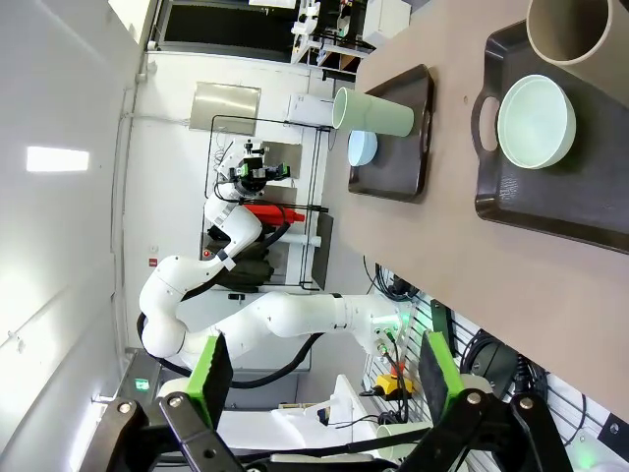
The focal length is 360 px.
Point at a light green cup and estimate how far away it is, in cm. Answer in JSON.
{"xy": [364, 112], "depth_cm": 66.5}
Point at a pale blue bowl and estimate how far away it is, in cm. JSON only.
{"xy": [364, 142], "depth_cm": 83.8}
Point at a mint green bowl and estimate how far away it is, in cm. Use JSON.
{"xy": [536, 115], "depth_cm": 34.2}
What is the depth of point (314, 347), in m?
4.350
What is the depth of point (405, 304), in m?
0.964
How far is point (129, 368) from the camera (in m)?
3.794
